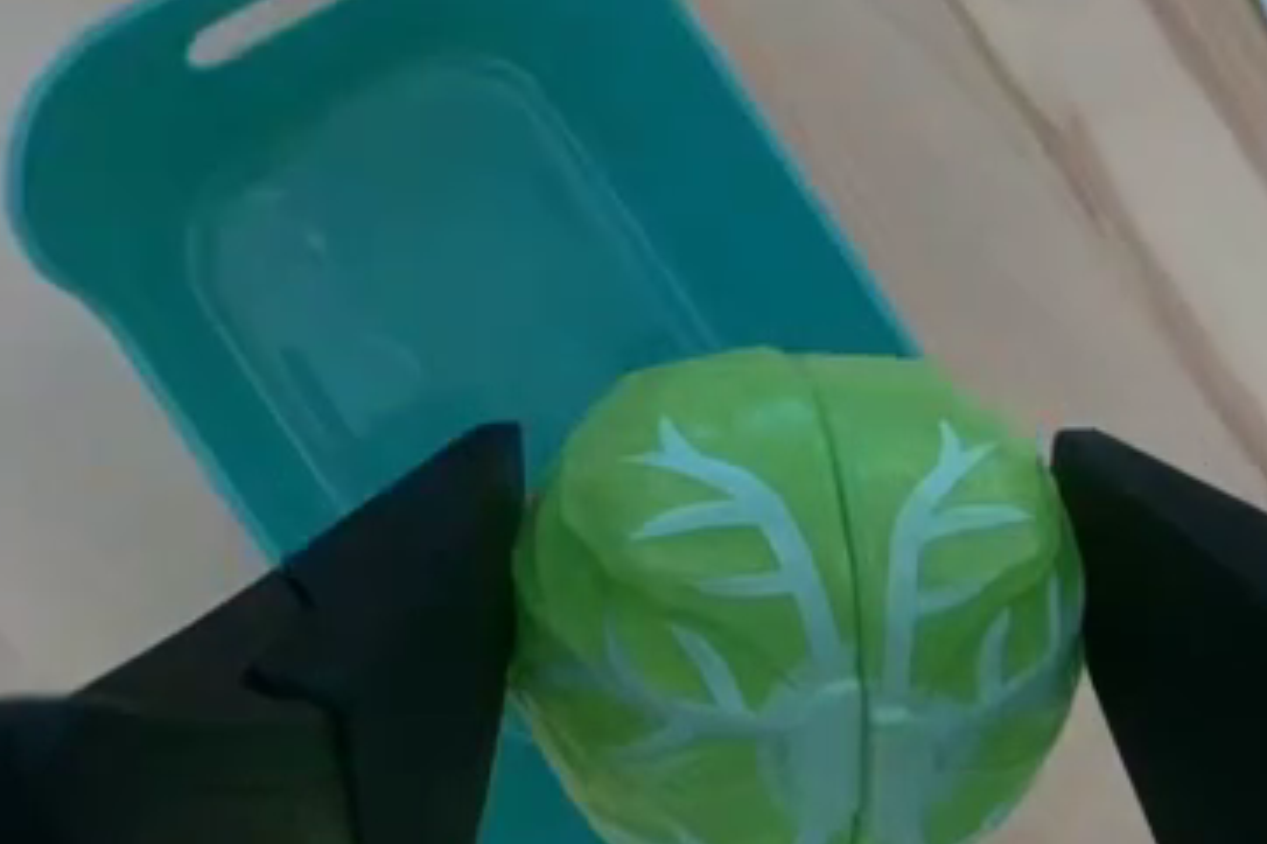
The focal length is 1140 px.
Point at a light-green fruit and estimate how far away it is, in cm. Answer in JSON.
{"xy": [799, 618], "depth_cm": 8.5}
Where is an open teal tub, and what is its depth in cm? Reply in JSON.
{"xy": [404, 285], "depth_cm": 22.1}
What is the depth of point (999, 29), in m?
0.27
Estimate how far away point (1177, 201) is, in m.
0.27
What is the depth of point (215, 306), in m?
0.21
